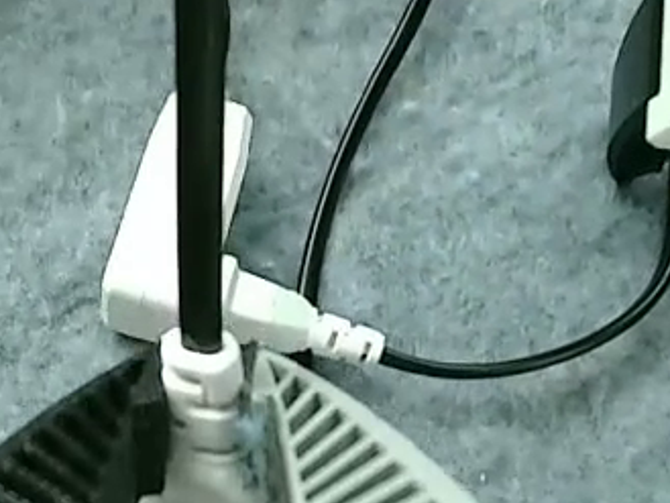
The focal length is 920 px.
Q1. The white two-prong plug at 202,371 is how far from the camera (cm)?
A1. roughly 11.7 cm

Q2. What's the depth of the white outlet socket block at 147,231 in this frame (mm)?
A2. roughly 178 mm

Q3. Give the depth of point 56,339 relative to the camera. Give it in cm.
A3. roughly 19.7 cm

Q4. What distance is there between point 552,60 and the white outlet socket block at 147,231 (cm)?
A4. roughly 11.6 cm

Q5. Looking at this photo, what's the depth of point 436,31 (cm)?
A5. roughly 23.5 cm

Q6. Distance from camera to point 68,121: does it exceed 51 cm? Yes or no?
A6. no

